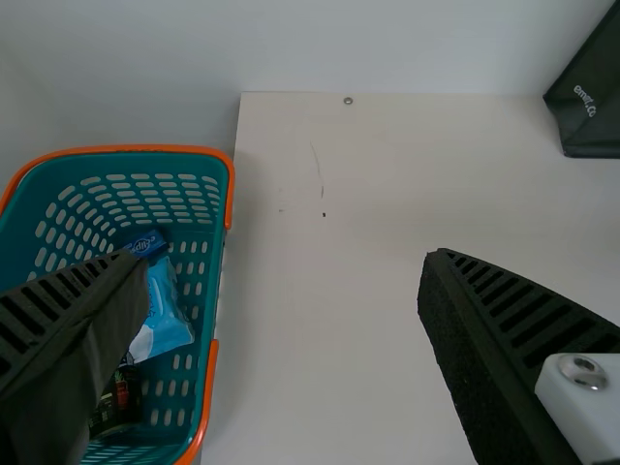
Operator: distance from camera to pixel [303, 274]? Roughly is fine. Spell it out.
Robot: forty-six centimetres
Operator: Judging from the image, how far is pixel [408, 191] from pixel [415, 115]? Roughly is fine. Spell it out.
Robot: fourteen centimetres
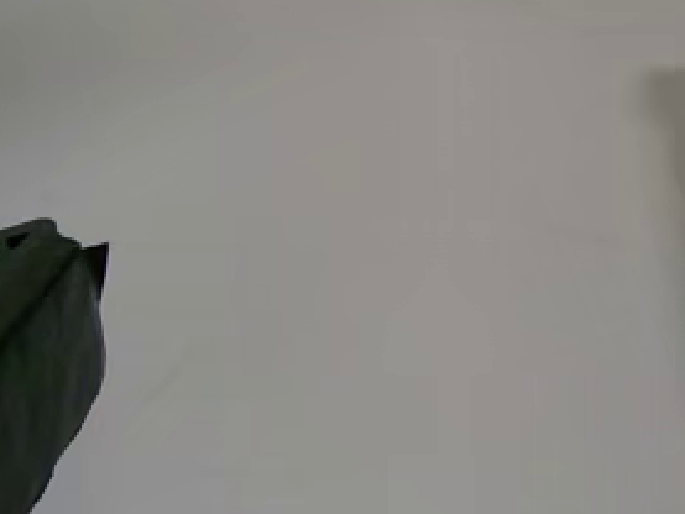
Operator: distance from camera to pixel [384, 238]? Roughly is fine. Spell it out.
Robot: thirty-two centimetres
Operator: Judging from the image, how far is pixel [369, 285] from pixel [480, 124]? Roughly is fine. Spell it out.
Robot: seven centimetres
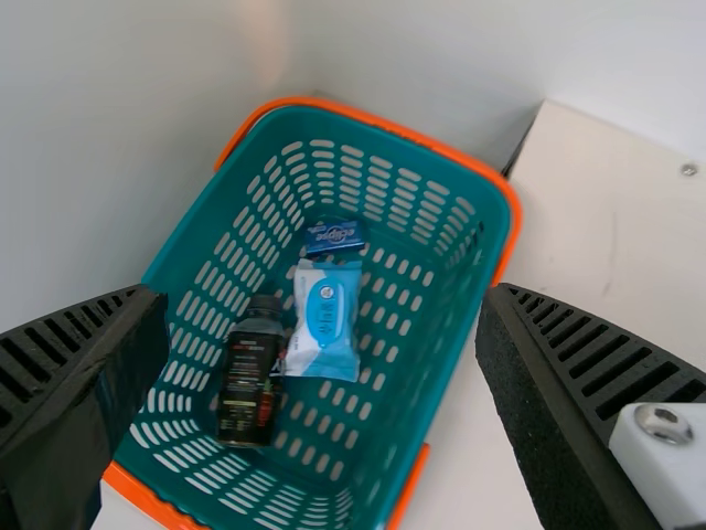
Operator: distance from camera to pixel [41, 447]? Roughly is fine. Spell it out.
Robot: six centimetres
Operator: Judging from the image, how far is pixel [41, 447] from pixel [110, 318]? Roughly is fine. Spell it out.
Robot: four centimetres
